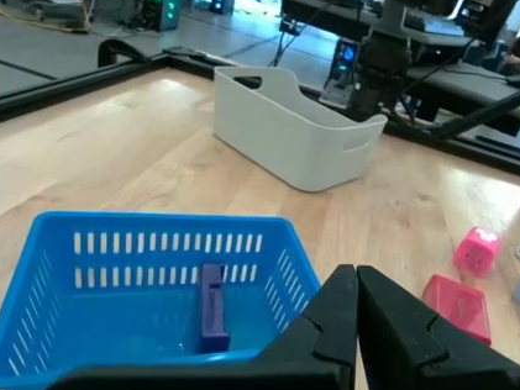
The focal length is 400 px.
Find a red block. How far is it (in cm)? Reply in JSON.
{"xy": [455, 299], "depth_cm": 31.3}
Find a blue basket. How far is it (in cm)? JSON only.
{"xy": [100, 305], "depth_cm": 25.2}
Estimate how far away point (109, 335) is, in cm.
23.7
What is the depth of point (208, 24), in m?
5.202
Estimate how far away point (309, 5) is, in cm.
109.2
